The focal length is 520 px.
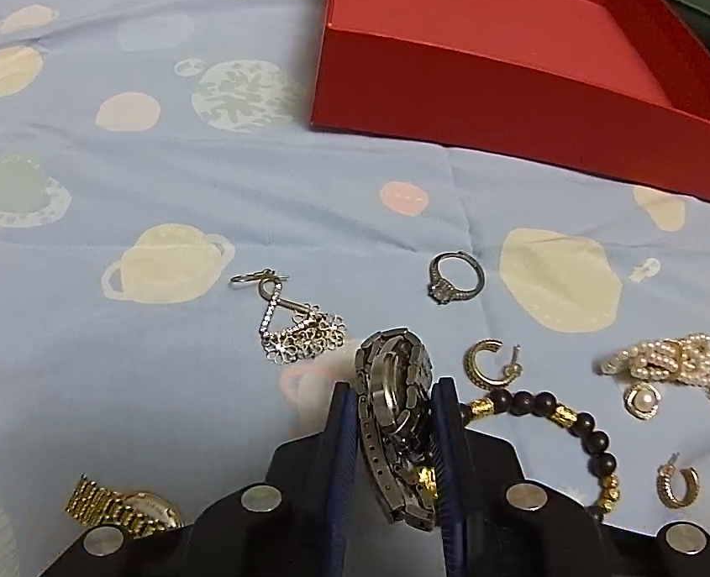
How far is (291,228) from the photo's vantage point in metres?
0.184

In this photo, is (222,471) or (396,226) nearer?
(222,471)

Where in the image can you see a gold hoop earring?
(491, 362)

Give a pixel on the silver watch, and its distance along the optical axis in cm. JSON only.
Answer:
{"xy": [394, 379], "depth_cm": 12.3}

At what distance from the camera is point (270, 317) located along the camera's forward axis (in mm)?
163

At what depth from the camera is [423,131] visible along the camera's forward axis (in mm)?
213

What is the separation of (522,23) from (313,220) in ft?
0.760

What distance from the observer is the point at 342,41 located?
0.576ft

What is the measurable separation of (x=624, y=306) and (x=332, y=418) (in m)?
0.141

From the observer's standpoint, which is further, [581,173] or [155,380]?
[581,173]

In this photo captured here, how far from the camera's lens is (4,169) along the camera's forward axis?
0.176 m

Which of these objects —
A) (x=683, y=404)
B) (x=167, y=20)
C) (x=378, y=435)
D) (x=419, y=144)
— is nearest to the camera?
(x=378, y=435)

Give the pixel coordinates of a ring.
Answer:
(455, 278)

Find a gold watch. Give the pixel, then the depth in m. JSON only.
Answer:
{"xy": [128, 505], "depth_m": 0.114}

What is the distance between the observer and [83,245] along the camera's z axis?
6.49 inches

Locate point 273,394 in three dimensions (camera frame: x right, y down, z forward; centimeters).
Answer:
(-2.4, 3.1, 15.0)

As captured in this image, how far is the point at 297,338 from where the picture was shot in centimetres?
16.1

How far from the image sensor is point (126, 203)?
0.178 m

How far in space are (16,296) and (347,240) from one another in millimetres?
120

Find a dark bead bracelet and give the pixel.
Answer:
[573,429]

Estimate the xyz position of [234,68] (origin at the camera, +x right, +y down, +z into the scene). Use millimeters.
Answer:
(-59, -104, 229)

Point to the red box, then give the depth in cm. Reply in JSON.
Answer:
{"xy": [531, 102], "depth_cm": 19.7}

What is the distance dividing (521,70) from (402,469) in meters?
0.154
